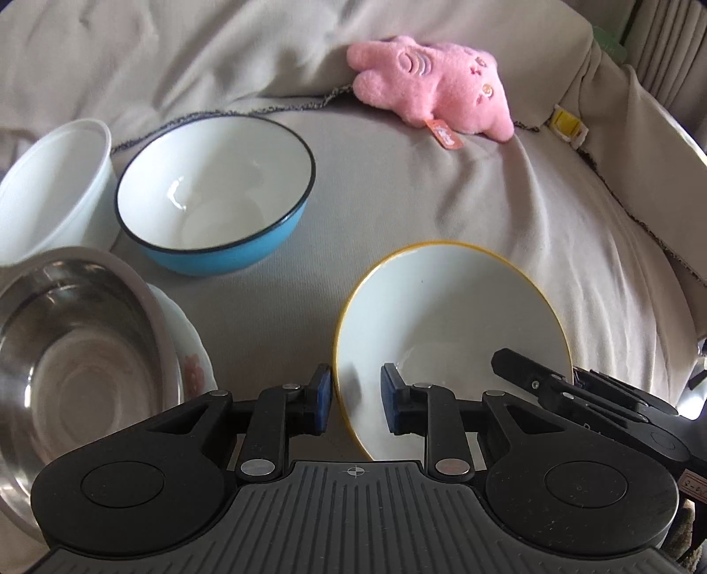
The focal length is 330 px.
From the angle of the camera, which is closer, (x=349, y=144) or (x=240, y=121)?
(x=240, y=121)

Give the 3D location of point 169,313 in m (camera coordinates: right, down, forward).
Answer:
(-0.108, 0.013, 0.172)

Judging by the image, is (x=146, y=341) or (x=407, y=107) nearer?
(x=146, y=341)

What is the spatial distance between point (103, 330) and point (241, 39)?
13.02 inches

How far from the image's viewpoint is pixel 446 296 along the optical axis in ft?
0.561

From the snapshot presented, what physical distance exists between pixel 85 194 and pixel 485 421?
0.804 ft

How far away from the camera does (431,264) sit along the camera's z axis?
16.5 centimetres

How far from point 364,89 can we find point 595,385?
0.376m

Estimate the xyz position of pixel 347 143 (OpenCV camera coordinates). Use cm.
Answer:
(-0.8, -16.0, 33.2)

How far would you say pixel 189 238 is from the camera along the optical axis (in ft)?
0.781

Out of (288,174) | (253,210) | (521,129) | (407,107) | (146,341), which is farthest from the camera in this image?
(521,129)

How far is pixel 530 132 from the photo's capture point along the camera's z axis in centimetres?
46.4

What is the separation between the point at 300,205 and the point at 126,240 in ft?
0.536

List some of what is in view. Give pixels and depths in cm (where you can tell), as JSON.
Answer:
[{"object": "grey sofa cover", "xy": [442, 184], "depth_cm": 32.3}, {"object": "white tub", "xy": [52, 184]}, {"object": "blue bowl", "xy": [215, 194], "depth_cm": 25.7}, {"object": "pink plush toy", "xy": [432, 83], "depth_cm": 33.7}, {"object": "flowered plate", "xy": [191, 358], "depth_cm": 16.5}, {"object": "steel bowl", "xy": [75, 353], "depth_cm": 15.9}]

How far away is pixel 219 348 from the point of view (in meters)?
0.206

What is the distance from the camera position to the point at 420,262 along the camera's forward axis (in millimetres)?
163

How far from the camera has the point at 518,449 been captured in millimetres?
62

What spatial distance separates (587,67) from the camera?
1.406ft
